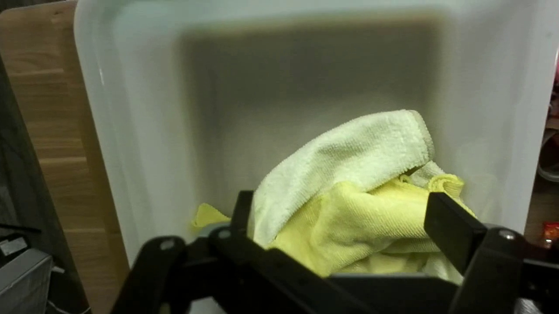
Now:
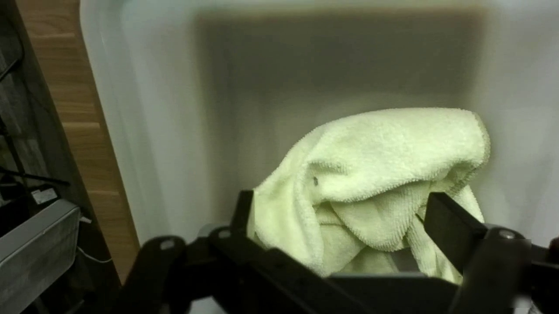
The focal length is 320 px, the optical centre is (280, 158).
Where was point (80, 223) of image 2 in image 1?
[52, 273]
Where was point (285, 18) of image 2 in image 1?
[266, 37]
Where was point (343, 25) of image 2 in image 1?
[319, 42]
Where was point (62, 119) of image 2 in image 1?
[39, 155]
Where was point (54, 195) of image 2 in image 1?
[24, 245]
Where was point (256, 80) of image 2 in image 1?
[241, 96]
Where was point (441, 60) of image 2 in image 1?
[409, 69]
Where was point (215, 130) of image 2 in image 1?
[203, 147]
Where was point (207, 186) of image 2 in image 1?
[195, 204]
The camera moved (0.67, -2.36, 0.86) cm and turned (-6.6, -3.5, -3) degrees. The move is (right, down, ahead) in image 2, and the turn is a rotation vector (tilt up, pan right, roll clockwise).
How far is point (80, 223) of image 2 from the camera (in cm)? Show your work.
In image 1: (52, 273)
Lens distortion: small
Corrected for the turn = (52, 273) rotated by (6.6, 3.5, 3) degrees = (82, 219)
Parallax in y = 219 − 223 = -4 px, too small to triangulate
Estimated depth ≈ 186.0 cm
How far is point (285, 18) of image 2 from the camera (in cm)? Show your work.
In image 1: (266, 37)
Lens distortion: small
Corrected for the turn = (266, 37) rotated by (6.6, 3.5, 3) degrees = (293, -7)
Parallax in y = -7 − 18 = -25 px
Pixels from centre = -7 − 158 = -165 px
Depth = (focal length × move down − pixels from centre × move ahead) / parallax = (320 × (-2.36) − (-165) × 0.86) / (-25) = (-755.2 − (-141.9)) / (-25) = -613.3 / (-25) = 24.5 cm
